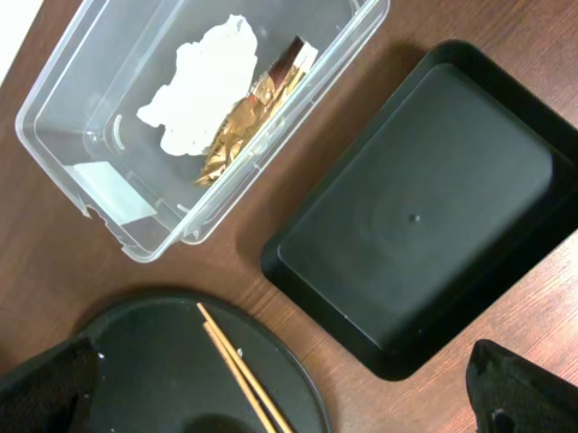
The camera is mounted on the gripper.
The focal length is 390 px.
Q: Please report how much more distance separates the camera from the point at x=214, y=274 than from the point at x=540, y=244. Use cm. Leave out the unit.
A: 8.7
Q: Please report how much more distance separates the camera from the point at x=7, y=224 than from the point at x=153, y=63. Use cm. Leave out the unit.
A: 8.3
Q: Please report how much more distance separates the camera from the point at x=201, y=363 than from the point at x=391, y=235. Use cm. Leave out the unit.
A: 7.0
Q: If I'm looking through this camera, how far away is the point at x=171, y=18? Use cm. Leave out the unit.
A: 40.5
